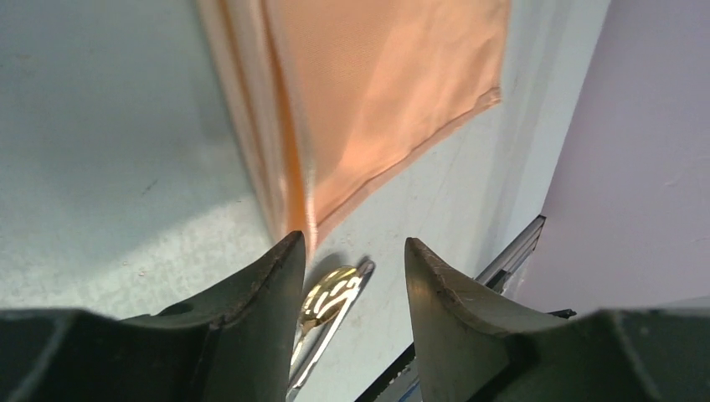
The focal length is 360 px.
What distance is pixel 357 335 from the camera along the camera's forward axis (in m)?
0.29

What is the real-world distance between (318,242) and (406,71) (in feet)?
0.36

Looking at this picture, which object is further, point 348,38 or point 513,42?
point 513,42

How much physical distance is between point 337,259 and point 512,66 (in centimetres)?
24.9

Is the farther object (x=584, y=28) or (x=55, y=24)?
(x=584, y=28)

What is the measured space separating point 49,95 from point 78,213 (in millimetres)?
36

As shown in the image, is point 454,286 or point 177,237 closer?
point 454,286

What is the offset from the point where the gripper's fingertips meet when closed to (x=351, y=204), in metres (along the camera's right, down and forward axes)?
(-0.002, -0.017, 0.065)

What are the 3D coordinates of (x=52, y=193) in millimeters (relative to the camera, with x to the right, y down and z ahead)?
(-90, -3, 105)

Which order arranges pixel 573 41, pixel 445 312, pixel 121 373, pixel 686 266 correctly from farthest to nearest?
pixel 686 266, pixel 573 41, pixel 445 312, pixel 121 373

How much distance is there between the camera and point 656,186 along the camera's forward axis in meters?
0.59

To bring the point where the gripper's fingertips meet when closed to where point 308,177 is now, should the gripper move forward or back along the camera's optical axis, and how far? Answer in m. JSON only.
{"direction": "forward", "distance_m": 0.025}

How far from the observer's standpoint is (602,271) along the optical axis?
0.70 m

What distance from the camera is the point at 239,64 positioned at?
13.3cm

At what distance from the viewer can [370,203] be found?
0.23 metres

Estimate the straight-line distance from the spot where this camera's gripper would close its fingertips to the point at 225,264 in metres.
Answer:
0.06

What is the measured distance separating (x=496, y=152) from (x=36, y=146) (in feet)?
1.22

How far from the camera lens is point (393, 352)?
363mm

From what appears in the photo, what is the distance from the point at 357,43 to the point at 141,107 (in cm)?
10.2

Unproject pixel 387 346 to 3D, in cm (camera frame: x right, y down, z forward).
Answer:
(2.9, 13.8, 34.5)

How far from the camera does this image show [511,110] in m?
0.37

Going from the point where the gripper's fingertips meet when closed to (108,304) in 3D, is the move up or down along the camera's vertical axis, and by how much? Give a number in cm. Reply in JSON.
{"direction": "down", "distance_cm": 1.9}

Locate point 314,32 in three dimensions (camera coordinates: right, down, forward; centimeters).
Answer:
(-1.8, -7.2, 15.2)

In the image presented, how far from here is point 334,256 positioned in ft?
0.74

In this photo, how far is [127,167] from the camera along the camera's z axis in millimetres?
118

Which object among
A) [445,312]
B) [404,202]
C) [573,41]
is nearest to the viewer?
[445,312]

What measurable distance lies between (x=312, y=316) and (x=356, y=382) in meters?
0.14
